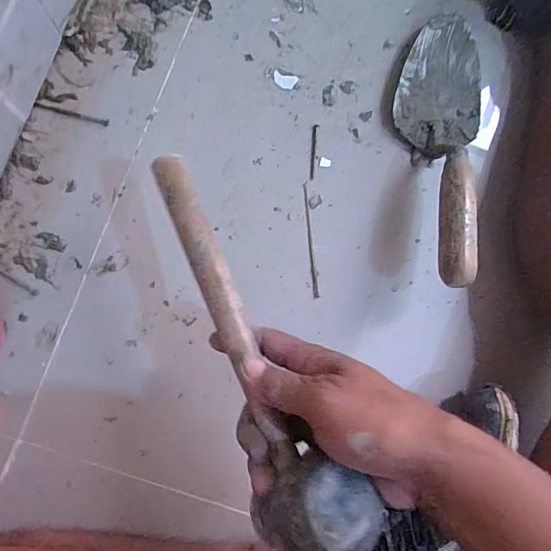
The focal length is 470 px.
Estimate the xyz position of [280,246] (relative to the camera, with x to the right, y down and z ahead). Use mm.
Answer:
(4, -28, 448)

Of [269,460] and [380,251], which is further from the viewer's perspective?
[380,251]

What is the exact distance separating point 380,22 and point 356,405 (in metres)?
0.39

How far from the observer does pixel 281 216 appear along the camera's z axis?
44.9 cm

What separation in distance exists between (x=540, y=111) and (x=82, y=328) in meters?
0.48

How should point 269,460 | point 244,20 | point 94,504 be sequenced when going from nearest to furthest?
point 269,460 → point 94,504 → point 244,20

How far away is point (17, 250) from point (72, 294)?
61mm

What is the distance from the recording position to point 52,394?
41.8cm

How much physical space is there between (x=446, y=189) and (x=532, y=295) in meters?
0.14

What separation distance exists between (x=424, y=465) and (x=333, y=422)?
5.5cm

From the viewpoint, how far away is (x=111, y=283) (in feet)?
1.41

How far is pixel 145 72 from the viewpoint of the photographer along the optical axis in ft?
1.45

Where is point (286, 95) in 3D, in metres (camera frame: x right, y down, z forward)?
(0.011, -0.173, 0.454)

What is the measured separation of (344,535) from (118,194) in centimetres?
33.3

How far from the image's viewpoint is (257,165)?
0.45m

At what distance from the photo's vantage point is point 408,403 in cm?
27.3

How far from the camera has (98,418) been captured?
42.4 cm

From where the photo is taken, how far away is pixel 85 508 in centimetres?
41.0

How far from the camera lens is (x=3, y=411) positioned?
41.0 cm

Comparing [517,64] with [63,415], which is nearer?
[63,415]

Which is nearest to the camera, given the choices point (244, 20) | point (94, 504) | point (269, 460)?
point (269, 460)

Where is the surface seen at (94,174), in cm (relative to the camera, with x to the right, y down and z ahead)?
(-16.6, -9.3, 43.1)
